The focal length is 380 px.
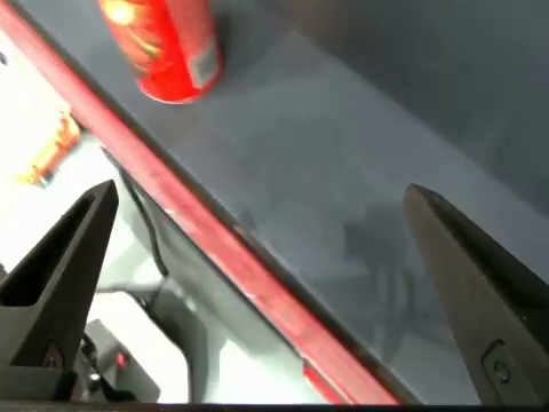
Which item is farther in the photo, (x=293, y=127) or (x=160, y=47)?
(x=293, y=127)

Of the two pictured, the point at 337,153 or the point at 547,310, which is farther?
the point at 337,153

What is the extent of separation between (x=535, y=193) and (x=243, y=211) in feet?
0.645

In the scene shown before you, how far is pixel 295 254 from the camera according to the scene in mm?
253

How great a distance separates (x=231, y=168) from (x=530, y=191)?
0.203 m

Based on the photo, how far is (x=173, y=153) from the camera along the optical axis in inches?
10.78

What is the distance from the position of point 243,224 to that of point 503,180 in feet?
0.591

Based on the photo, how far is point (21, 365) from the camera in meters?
0.063

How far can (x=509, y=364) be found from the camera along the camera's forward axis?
3.17 inches

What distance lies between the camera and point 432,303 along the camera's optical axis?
0.245m

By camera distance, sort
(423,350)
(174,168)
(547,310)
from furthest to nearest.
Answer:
1. (174,168)
2. (423,350)
3. (547,310)

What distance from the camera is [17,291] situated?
0.246 feet

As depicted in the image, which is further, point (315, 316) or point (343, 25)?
point (343, 25)

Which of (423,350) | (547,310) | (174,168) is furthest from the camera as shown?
(174,168)

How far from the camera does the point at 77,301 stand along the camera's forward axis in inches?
3.40

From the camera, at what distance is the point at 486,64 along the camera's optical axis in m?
0.296

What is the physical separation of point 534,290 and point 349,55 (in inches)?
10.01

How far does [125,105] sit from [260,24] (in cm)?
13.1

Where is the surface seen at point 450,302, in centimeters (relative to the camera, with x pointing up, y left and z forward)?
(-2.5, -4.5, 10.2)

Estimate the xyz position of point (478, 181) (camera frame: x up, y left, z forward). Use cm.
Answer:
(1.7, -13.8, 26.9)

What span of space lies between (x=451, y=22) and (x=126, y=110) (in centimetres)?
26.6

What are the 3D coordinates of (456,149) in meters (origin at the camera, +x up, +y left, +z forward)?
(0.040, -0.127, 0.276)

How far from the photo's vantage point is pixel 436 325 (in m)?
0.241
